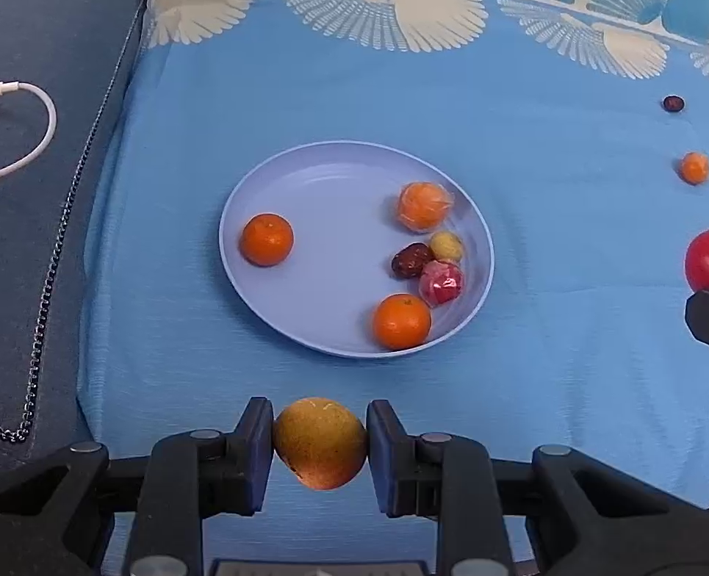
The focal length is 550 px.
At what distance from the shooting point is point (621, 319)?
40.5 centimetres

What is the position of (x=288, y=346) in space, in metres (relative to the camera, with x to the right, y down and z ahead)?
(-0.043, 0.039, 0.357)

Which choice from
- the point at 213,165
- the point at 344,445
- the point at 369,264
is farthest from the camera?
the point at 213,165

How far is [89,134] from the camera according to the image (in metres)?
0.398

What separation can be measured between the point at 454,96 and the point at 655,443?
390 mm

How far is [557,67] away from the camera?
606 mm

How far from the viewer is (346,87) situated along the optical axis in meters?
0.535

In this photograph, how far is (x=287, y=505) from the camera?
11.81 inches

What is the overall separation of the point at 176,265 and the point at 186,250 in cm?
1.5

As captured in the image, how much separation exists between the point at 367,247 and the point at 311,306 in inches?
2.67

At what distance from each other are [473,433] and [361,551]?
0.104 meters

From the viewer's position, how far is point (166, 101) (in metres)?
0.489

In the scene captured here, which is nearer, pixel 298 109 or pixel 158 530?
pixel 158 530

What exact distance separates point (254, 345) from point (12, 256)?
0.541 feet

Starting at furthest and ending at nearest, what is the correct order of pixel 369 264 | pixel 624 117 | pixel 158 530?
pixel 624 117
pixel 369 264
pixel 158 530

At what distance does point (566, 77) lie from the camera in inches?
23.48

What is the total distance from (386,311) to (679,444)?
24.6 centimetres

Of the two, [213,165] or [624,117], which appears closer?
[213,165]

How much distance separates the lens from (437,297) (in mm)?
378

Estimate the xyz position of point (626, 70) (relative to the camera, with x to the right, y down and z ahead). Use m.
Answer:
(0.371, -0.290, 0.631)

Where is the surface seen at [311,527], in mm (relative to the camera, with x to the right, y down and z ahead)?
(-23, 138, 295)

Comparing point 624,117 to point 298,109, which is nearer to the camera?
point 298,109

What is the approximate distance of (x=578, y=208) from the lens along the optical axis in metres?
0.474
